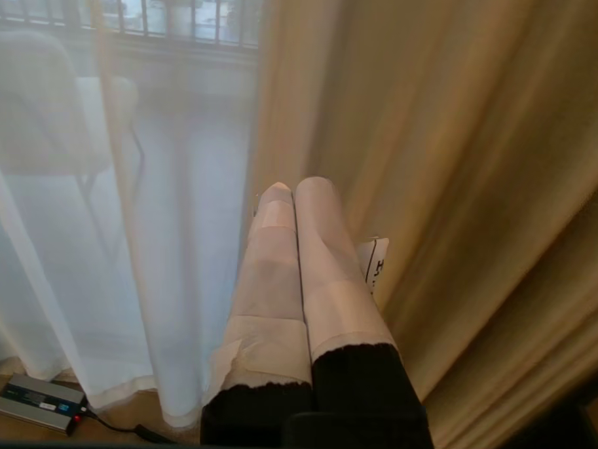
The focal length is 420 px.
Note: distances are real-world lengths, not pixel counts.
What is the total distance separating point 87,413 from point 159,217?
76.4 cm

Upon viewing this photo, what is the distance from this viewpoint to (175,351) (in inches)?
33.54

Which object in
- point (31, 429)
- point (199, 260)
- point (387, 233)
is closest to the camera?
point (387, 233)

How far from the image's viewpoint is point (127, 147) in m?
0.557

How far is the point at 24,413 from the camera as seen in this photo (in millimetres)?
1018

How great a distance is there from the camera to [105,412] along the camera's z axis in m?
1.077

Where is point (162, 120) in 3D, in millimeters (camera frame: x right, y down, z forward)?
(-180, -135, 534)

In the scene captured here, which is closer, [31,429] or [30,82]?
[30,82]

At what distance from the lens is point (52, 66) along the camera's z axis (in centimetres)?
50.0

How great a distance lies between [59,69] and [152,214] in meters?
0.231

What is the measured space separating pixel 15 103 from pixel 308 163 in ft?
1.336

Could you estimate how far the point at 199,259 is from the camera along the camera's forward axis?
688 millimetres

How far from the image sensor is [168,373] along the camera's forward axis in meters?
0.891

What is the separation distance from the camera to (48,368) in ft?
3.567

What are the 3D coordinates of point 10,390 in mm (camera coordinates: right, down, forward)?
(-781, 448, 1055)

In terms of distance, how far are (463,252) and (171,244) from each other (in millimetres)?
427

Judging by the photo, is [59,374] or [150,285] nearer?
[150,285]

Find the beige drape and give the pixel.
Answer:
(428,183)
